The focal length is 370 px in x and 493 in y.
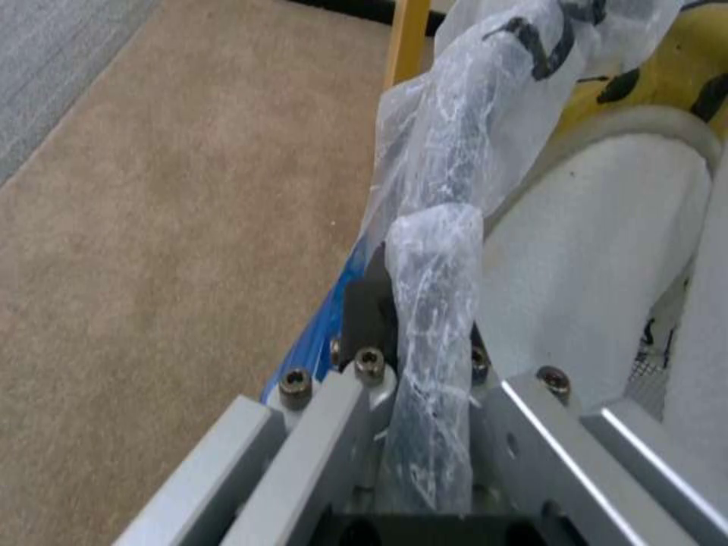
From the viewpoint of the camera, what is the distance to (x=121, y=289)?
19.19 inches

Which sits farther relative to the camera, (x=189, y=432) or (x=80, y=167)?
(x=80, y=167)

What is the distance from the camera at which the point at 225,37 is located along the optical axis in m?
0.847

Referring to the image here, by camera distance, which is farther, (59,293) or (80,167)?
(80,167)

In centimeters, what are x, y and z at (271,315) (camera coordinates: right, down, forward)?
(-12.4, 4.6, 50.3)

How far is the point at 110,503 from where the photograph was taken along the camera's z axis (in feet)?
1.202

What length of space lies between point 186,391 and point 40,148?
0.432 m

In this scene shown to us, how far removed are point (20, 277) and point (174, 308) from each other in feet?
0.643

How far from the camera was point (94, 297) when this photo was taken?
1.563 ft

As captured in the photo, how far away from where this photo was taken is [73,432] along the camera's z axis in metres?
0.393

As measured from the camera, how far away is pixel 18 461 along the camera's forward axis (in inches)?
14.67

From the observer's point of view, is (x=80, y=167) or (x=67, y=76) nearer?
(x=80, y=167)

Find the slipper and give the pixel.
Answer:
(591, 251)

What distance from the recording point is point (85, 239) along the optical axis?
51.8cm

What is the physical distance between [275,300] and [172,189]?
23.4 centimetres

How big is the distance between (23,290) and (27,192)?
149mm

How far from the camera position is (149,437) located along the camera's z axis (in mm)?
403

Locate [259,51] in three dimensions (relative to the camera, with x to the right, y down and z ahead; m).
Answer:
(-0.233, -0.371, 0.838)
